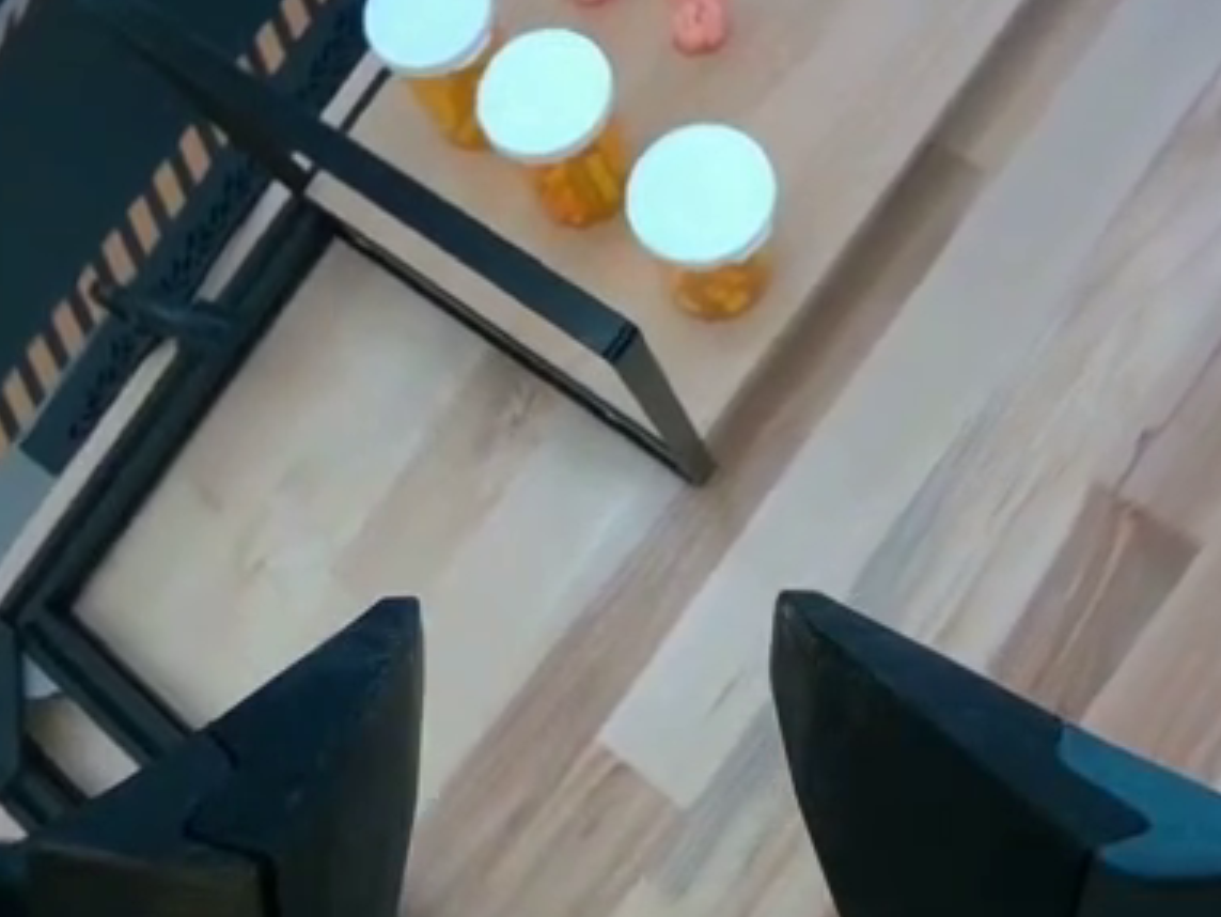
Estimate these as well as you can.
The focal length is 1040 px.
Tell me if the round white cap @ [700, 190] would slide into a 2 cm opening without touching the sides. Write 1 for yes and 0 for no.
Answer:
0
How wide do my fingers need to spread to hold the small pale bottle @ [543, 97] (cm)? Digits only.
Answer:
4
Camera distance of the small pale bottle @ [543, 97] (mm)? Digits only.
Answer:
336
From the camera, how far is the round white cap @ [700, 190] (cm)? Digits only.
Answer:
32
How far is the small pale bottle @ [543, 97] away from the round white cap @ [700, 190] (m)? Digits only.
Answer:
0.06
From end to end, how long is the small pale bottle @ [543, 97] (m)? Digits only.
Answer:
0.07
